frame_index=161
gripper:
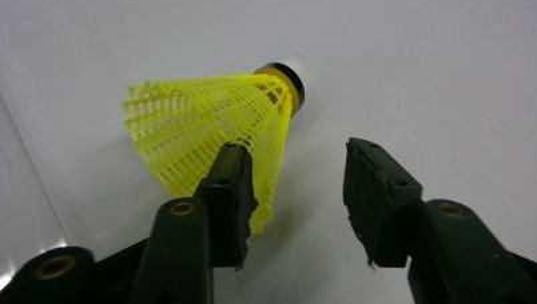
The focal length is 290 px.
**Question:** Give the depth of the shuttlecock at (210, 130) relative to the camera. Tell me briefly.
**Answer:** Approximately 125 millimeters.

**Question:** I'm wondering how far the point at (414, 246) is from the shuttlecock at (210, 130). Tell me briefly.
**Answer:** Somewhere around 88 millimeters.

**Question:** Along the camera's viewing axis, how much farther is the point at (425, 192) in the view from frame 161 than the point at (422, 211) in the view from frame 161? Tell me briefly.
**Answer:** 70 millimeters farther.

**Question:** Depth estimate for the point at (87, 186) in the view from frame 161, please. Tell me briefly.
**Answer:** It's 127 millimeters away.

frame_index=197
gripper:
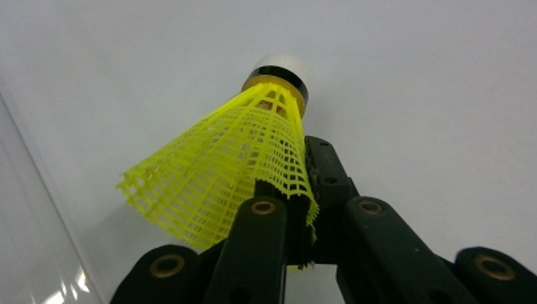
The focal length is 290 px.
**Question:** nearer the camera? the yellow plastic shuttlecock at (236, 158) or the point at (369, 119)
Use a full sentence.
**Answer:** It looks like the yellow plastic shuttlecock at (236, 158) is nearer.

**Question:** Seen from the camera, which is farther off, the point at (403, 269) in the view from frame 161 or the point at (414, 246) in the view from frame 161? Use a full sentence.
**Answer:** The point at (403, 269) in the view from frame 161 is further.

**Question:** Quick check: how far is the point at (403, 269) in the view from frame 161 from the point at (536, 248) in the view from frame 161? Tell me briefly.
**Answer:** Around 68 millimeters, point to point.

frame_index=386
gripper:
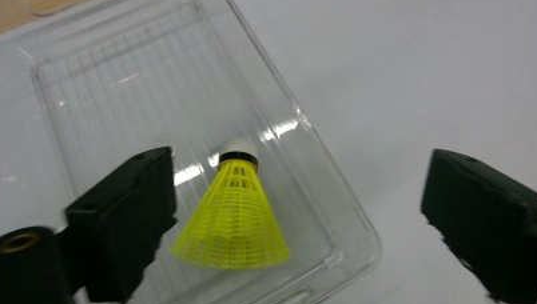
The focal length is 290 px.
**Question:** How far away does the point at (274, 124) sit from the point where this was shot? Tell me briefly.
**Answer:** Roughly 224 millimeters from the viewpoint.

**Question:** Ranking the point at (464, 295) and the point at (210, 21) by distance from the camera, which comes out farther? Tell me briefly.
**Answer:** The point at (210, 21) is farther.

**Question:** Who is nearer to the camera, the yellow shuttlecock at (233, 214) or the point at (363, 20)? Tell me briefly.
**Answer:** The yellow shuttlecock at (233, 214) is closest.

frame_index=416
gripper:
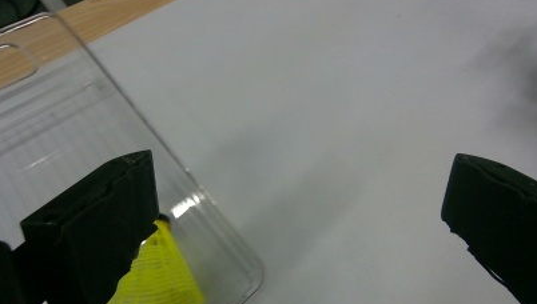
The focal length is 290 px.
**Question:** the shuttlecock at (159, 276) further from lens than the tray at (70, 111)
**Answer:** nope

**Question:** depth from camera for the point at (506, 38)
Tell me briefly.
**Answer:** The point at (506, 38) sits about 354 millimeters away.

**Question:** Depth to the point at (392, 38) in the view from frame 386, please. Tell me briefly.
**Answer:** It's about 246 millimeters away.

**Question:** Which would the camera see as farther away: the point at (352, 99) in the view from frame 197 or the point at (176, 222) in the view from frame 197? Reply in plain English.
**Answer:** The point at (352, 99) in the view from frame 197, I'd say.

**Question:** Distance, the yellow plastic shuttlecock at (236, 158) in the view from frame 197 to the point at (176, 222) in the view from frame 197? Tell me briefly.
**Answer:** Close to 31 millimeters.

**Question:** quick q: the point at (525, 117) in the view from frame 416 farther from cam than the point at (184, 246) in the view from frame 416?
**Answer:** yep

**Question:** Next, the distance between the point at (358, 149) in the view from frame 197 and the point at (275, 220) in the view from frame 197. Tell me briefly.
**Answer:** Around 78 millimeters.

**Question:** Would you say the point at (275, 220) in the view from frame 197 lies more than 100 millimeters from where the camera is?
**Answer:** nope

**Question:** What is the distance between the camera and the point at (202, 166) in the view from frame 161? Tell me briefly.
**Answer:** About 118 millimeters.

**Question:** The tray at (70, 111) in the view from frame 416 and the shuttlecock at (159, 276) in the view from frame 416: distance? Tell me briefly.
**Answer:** About 179 millimeters, straight-line.

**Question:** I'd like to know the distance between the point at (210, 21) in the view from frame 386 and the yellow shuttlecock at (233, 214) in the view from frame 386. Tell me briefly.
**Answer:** Looks like 177 millimeters.

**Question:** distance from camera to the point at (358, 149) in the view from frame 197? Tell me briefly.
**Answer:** Its depth is about 134 millimeters.

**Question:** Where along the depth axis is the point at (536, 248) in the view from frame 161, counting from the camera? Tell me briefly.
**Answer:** 134 millimeters.

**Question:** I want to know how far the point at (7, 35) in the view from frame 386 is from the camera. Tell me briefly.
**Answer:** That's 260 millimeters.

